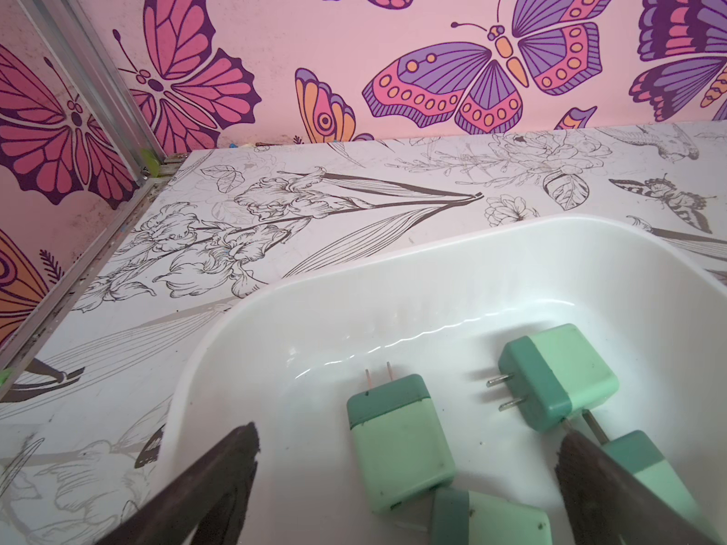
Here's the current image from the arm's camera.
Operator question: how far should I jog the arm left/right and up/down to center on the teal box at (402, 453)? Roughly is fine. That's 0 cm to the left and 4 cm down.
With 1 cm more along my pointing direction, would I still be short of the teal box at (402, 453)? yes
